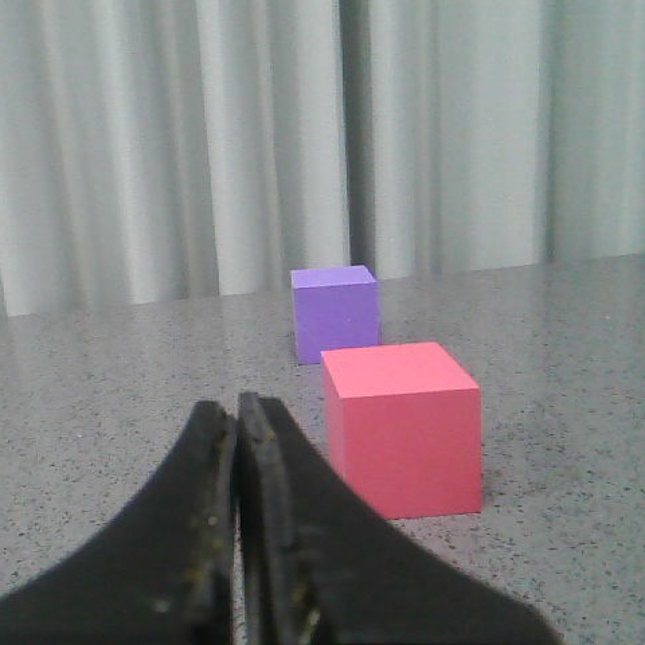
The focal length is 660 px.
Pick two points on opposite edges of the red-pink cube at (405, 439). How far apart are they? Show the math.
Physical size ≈ 8.1 cm
Edges: (398, 345), (411, 516)
Size in pixels = √((411 - 398)² + (516 - 345)²) = 171 px
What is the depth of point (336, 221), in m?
0.708
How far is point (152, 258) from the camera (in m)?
0.711
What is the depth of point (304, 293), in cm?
47.8
